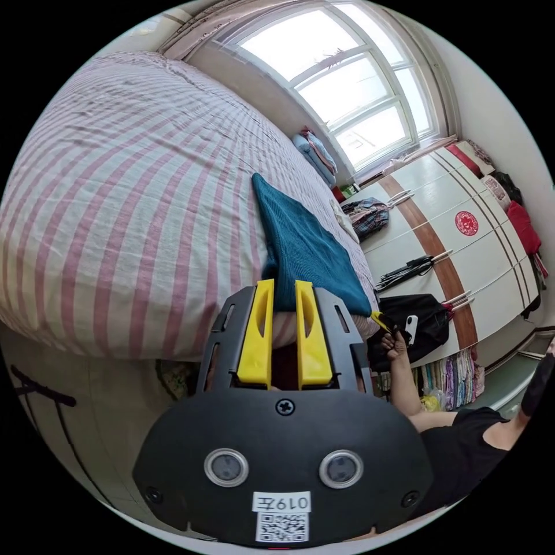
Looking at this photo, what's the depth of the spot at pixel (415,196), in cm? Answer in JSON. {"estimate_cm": 215.1}
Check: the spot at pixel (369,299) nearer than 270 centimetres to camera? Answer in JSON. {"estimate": true}
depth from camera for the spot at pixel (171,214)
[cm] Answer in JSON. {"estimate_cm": 21.9}
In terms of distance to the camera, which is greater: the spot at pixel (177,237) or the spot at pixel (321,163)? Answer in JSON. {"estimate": "spot at pixel (321,163)"}
